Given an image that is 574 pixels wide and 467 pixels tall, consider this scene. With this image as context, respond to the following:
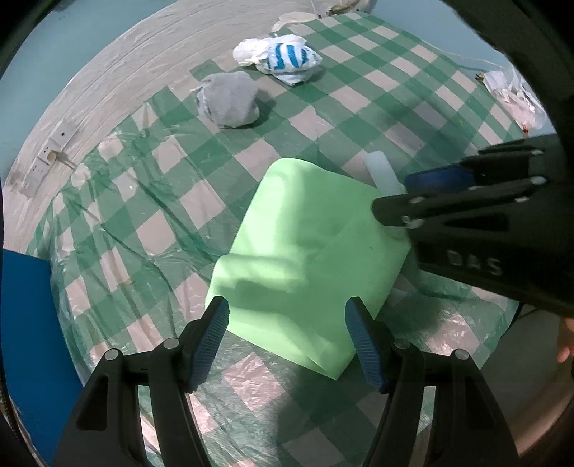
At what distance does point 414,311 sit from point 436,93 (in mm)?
249

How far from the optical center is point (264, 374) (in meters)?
0.13

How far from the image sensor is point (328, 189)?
0.519 ft

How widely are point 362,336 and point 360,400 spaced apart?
72mm

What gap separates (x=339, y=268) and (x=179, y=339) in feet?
0.34

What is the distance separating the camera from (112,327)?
0.434 feet

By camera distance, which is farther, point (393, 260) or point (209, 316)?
point (393, 260)

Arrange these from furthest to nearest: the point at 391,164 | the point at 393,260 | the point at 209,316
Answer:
the point at 391,164, the point at 393,260, the point at 209,316

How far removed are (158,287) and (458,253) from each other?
0.18m

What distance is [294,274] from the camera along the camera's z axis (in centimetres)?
14.0

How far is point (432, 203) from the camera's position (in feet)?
0.24

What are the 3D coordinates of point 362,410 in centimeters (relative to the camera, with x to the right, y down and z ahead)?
(5.3, 11.5, 11.1)

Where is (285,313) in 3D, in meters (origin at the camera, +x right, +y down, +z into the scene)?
(0.000, 0.045, 0.134)

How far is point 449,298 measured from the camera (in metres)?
0.12

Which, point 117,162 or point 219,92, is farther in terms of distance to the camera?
point 117,162

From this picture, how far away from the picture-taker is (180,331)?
0.14m

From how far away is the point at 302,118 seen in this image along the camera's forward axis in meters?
0.18

